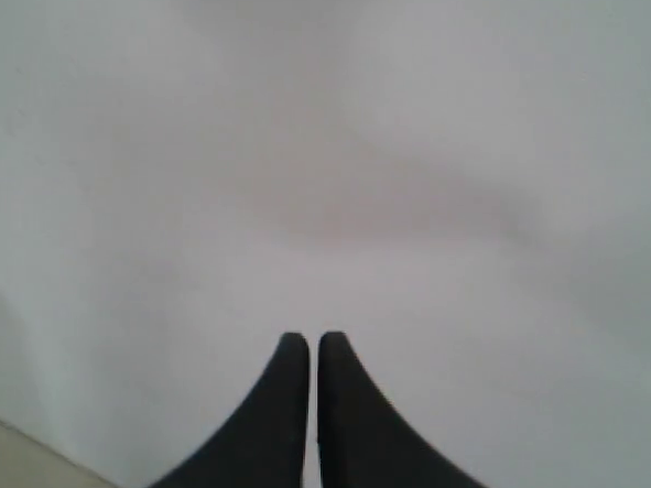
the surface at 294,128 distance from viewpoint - 7.3 inches
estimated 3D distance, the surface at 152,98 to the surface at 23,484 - 14.2 inches
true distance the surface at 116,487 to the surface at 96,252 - 9.4 inches
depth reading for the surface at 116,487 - 16.6 inches
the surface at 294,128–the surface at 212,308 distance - 4.2 inches
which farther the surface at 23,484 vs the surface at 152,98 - The surface at 23,484
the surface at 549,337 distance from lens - 7.2 inches
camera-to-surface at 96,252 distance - 10.7 inches
